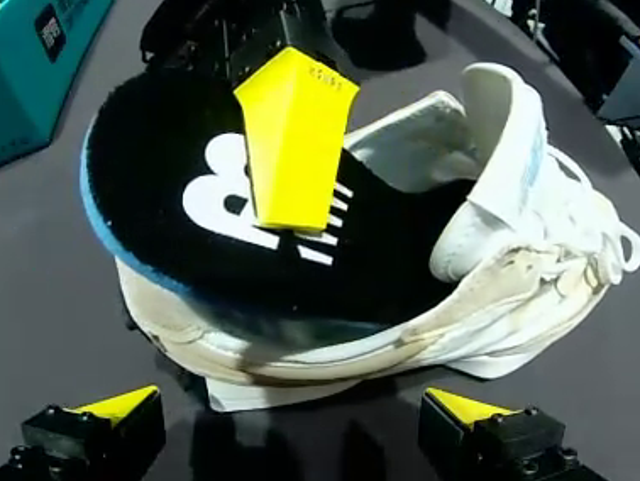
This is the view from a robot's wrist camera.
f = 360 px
measured depth of point <254, 80>:
7.8 centimetres
distance from camera to point <261, 87>:
7.7 centimetres
estimated depth of point <513, 268>:
9.5 centimetres
point <180, 476> camera distance:
14.8 centimetres
